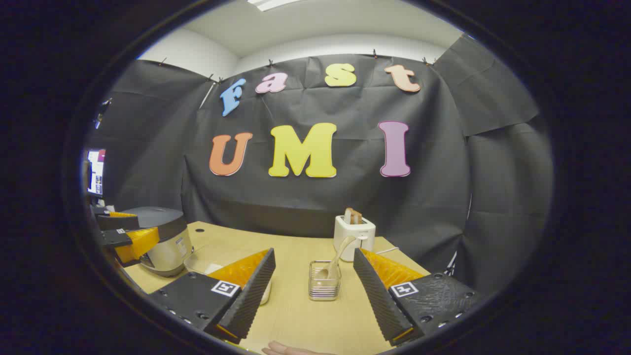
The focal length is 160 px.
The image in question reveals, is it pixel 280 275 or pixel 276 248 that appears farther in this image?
pixel 276 248

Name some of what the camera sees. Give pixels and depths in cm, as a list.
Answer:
- holder [324,288]: 29.7 cm
- spoon [333,263]: 34.7 cm

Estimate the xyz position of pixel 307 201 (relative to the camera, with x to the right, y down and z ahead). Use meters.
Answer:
(-0.025, 0.049, 0.793)

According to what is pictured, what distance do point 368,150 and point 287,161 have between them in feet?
1.325

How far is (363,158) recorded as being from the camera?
0.713 metres

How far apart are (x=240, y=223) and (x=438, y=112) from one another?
4.394ft

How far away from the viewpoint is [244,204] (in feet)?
2.814

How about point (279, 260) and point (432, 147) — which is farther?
point (432, 147)

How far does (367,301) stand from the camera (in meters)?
0.289

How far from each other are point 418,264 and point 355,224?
48.5 centimetres

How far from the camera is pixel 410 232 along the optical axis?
0.698 meters

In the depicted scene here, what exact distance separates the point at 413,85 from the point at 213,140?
1.361 m

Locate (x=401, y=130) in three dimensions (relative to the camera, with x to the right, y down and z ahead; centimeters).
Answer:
(43.0, -33.7, 65.0)

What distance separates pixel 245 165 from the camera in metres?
0.865

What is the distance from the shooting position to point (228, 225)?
90.4cm

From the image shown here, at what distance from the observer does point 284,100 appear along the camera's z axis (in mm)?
817

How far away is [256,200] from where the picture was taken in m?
0.844

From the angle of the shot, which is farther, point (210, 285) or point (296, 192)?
point (296, 192)
